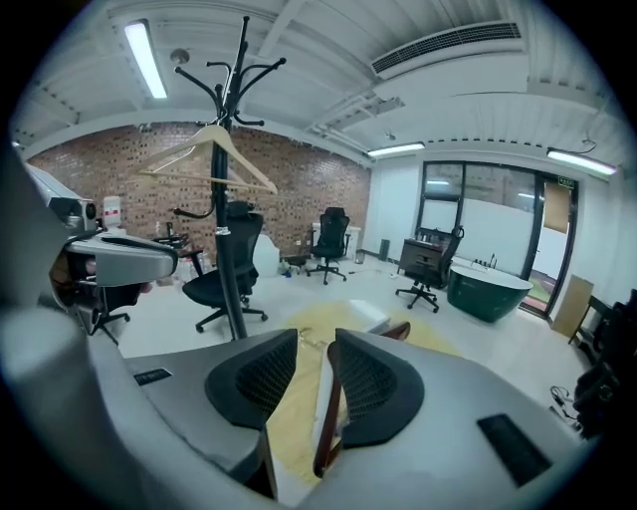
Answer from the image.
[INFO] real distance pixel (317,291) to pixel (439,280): 2.84 m
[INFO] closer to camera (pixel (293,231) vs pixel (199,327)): pixel (199,327)
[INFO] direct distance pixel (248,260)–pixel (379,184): 6.79 m
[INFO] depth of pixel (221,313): 2.05 m
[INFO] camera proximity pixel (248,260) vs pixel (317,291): pixel (248,260)
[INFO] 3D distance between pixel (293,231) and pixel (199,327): 4.15 m
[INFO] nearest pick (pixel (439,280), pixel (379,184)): pixel (439,280)
